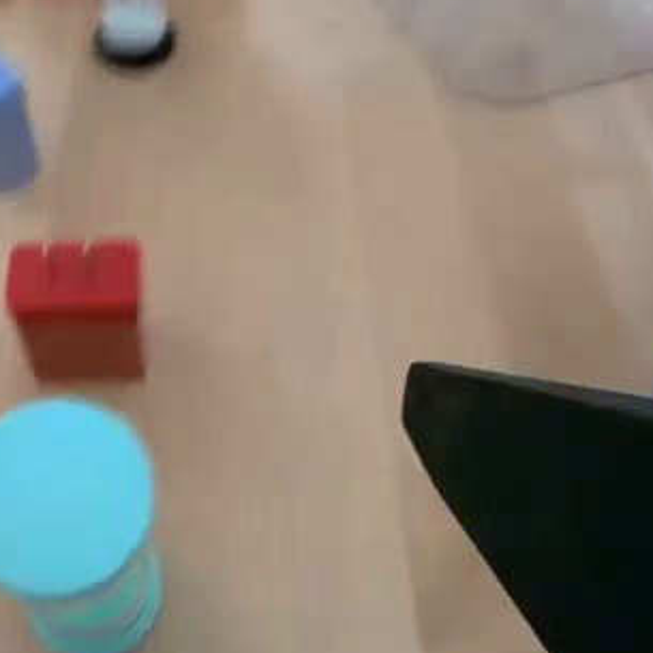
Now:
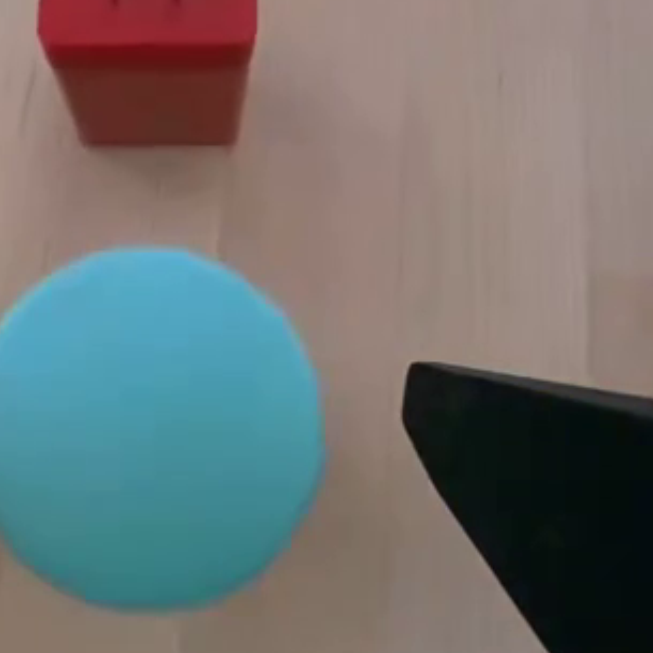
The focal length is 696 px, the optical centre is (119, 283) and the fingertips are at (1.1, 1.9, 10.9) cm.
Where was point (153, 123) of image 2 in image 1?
[84, 360]
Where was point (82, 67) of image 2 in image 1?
[34, 322]
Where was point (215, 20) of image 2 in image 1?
[115, 290]
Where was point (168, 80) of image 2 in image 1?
[89, 328]
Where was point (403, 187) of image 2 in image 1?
[262, 402]
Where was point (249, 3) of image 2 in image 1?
[136, 280]
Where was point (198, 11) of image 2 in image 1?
[104, 286]
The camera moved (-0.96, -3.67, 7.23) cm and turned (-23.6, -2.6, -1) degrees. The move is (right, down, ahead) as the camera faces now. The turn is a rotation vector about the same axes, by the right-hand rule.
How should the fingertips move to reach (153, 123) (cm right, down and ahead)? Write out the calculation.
Same point in image 1: (84, 360)
Lens distortion: small
Without the rotation = (84, 360) rotated by (23.6, 2.6, 1) degrees = (117, 66)
Parallax in y = 66 − 123 = -57 px
Pixels from centre = 66 − 283 = -217 px
Depth = (focal length × move down − pixels from centre × move ahead) / parallax = (696 × (-3.67) − (-217) × 7.23) / (-57) = (-2554.32 − (-1568.91)) / (-57) = -985.41 / (-57) = 17.3 cm
Right of the camera = (x − centre x) × depth / focal length = (153 − 119) × 17.3 / 696 = 0.8 cm
Down from the camera = (y − centre y) × depth / focal length = (123 − 283) × 17.3 / 696 = -4.0 cm
Offset = (right, down, depth) − fingertips = (0.8, -4.0, 17.3) − (1.1, 1.9, 10.9) = (-0.3, -5.9, 6.4) cm
Between the fingers? no
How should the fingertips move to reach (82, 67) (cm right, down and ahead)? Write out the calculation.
Same point in image 1: (34, 322)
Lens distortion: small
Without the rotation = (34, 322) rotated by (23.6, 2.6, 1) degrees = (64, 23)
Parallax in y = 23 − 67 = -44 px
Pixels from centre = 23 − 283 = -260 px
Depth = (focal length × move down − pixels from centre × move ahead) / parallax = (696 × (-3.67) − (-260) × 7.23) / (-44) = (-2554.32 − (-1879.8)) / (-44) = -674.52 / (-44) = 15.3 cm
Right of the camera = (x − centre x) × depth / focal length = (82 − 119) × 15.3 / 696 = -0.8 cm
Down from the camera = (y − centre y) × depth / focal length = (67 − 283) × 15.3 / 696 = -4.7 cm
Offset = (right, down, depth) − fingertips = (-0.8, -4.7, 15.3) − (1.1, 1.9, 10.9) = (-1.9, -6.6, 4.4) cm
Between the fingers? no
